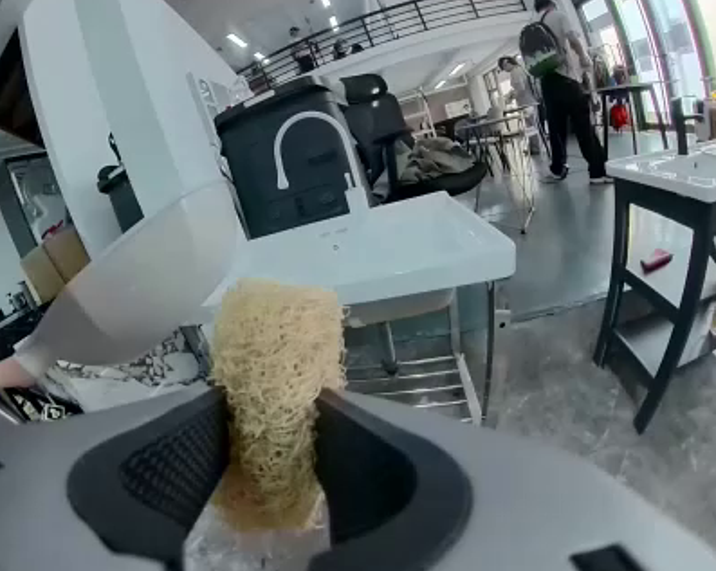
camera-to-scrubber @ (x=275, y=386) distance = 96 mm
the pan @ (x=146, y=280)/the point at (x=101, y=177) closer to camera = The pan @ (x=146, y=280)
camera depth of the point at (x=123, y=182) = 914 mm
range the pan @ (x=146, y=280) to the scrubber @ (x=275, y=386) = 159 mm
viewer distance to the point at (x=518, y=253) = 1442 mm
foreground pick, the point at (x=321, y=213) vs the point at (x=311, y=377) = The point at (x=311, y=377)
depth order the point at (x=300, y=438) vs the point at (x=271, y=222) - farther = The point at (x=271, y=222)
